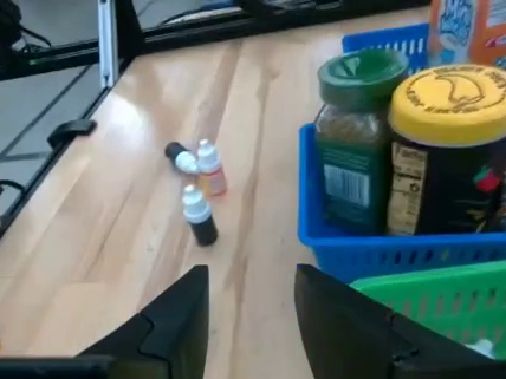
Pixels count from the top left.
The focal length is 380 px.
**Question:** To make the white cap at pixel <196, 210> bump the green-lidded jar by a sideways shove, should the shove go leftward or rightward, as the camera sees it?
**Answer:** rightward

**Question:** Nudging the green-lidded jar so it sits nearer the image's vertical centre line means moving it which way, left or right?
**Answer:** left

